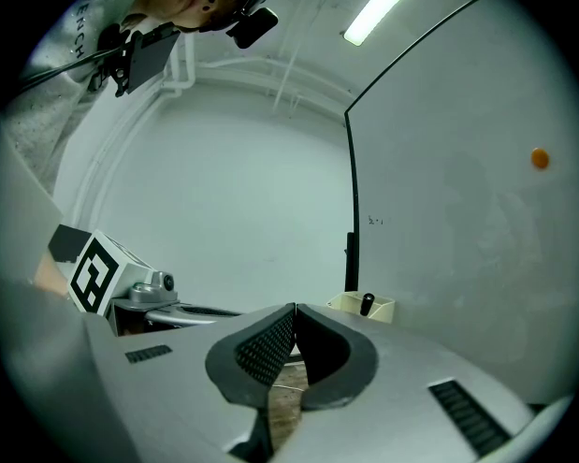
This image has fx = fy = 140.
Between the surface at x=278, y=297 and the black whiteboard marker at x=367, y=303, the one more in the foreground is the black whiteboard marker at x=367, y=303.
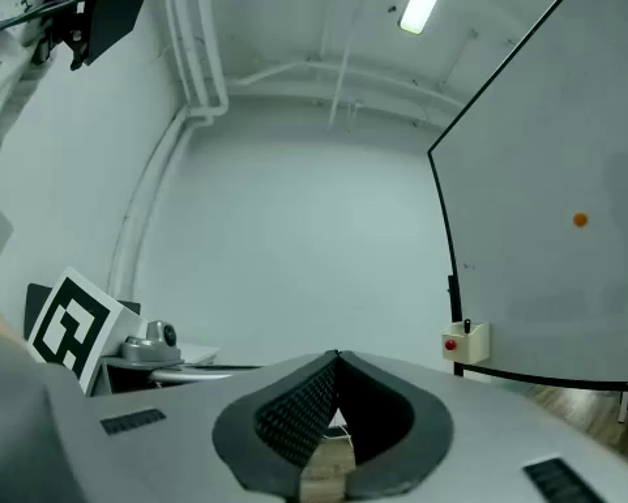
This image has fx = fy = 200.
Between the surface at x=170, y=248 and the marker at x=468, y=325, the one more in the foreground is the marker at x=468, y=325.
